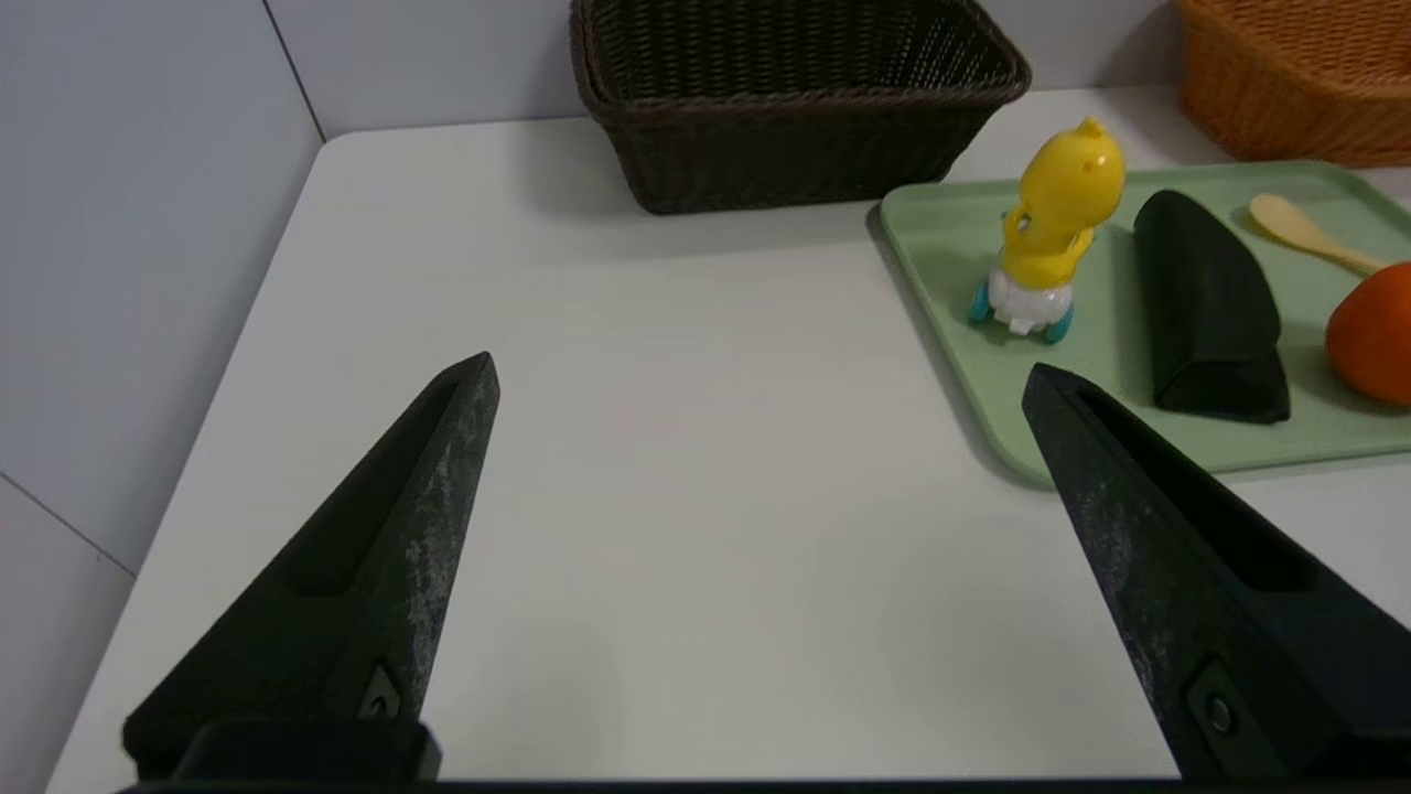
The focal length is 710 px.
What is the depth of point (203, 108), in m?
0.437
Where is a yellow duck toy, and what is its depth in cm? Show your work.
Pixel: (1075, 174)
Edges: (1013, 332), (1097, 121)
Size in the image = sqrt((1097 - 1013)^2 + (332 - 121)^2) = 227 px
Real size: about 11.8 cm
Depth = focal length * real size / size in the image = 710 * 11.8 / 227 = 36.9 cm
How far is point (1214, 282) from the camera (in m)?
0.405
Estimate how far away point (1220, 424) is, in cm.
38.8
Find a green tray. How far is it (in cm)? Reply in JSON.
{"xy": [938, 216], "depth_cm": 51.4}
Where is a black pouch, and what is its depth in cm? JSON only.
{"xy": [1213, 312], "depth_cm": 38.9}
